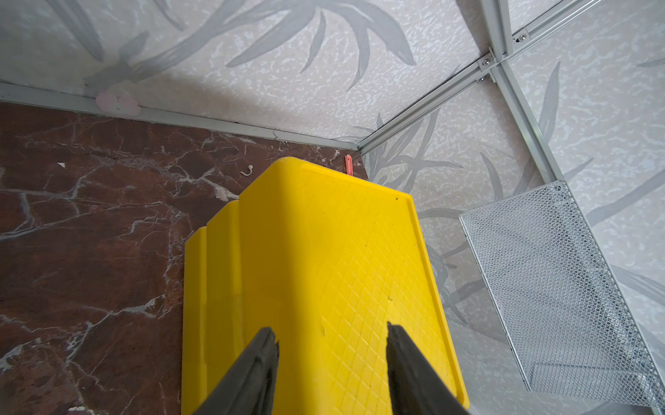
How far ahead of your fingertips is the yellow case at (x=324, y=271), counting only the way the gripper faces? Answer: ~0.051 m
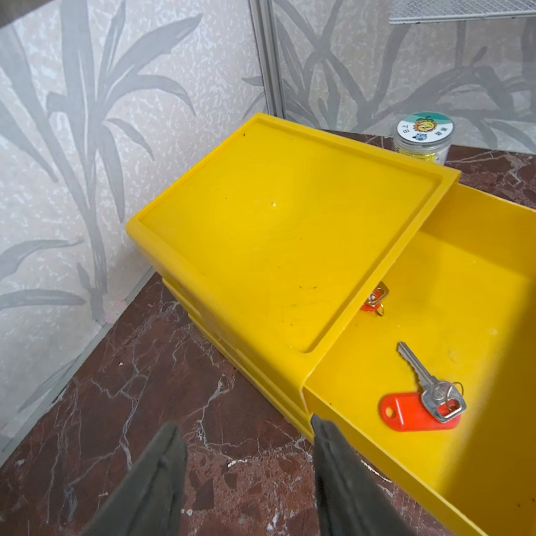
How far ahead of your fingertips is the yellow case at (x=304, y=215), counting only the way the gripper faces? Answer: ~0.161 m
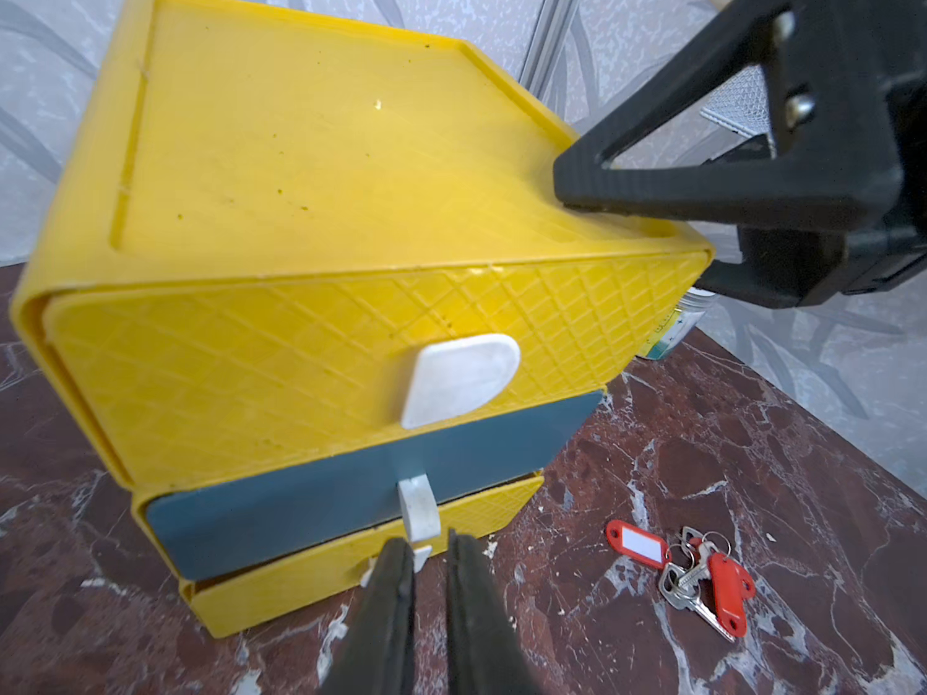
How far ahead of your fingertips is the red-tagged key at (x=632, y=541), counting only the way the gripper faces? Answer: ~0.143 m
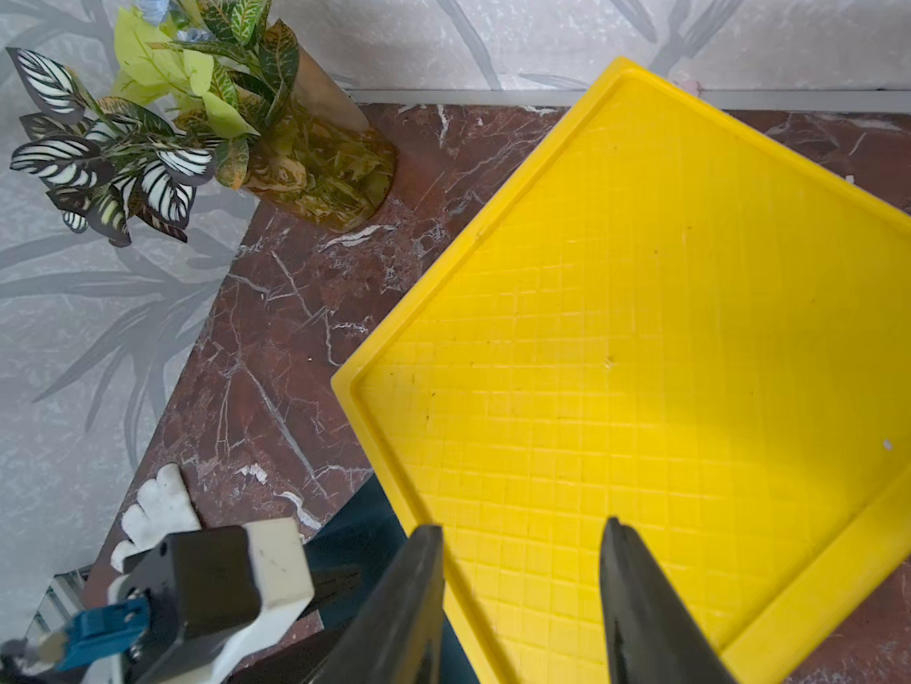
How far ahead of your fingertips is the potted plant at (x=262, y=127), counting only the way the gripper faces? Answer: ~0.371 m
